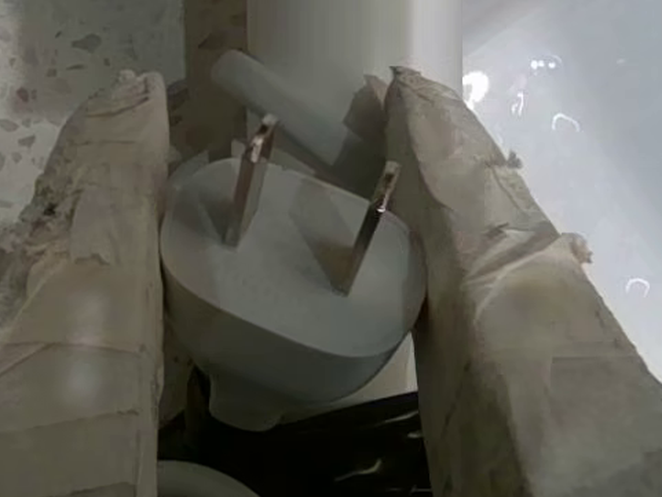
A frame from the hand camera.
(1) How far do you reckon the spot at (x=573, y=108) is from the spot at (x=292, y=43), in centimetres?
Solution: 17.6cm
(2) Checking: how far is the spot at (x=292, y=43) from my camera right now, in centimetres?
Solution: 14.2cm
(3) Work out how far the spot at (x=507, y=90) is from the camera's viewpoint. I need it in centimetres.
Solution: 29.3cm
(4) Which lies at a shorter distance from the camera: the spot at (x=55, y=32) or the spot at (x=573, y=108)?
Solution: The spot at (x=55, y=32)
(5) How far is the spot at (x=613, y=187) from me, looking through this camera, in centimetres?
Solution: 30.2cm
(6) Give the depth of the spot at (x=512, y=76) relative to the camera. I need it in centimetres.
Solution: 29.2cm
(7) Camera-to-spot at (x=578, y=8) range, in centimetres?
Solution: 29.3cm
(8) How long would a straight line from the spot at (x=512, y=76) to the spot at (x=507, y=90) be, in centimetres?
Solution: 0.5cm
